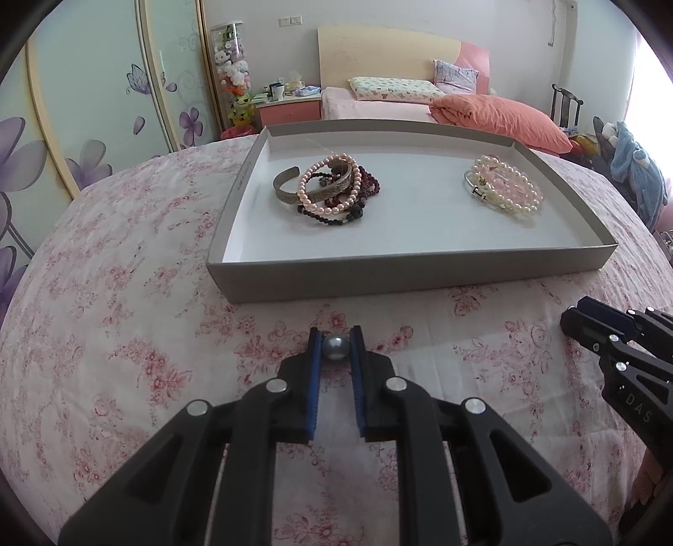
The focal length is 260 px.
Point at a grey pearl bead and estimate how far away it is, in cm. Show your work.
Pixel: (335, 347)
Endpoints: (335, 333), (335, 360)
Apparent span = 360 - 333 = 27 px
Real span: about 1.3 cm
Distance = focal length * real span / apparent span = 260 * 1.3 / 27 = 12.5 cm
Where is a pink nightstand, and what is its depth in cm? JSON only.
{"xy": [290, 108], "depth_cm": 154.1}
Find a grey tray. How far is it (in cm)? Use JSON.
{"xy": [412, 270], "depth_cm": 12.6}
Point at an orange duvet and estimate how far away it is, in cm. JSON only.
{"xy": [500, 115], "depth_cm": 82.7}
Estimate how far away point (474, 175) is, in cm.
21.7
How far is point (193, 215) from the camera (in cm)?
20.2
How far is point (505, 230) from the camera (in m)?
0.179
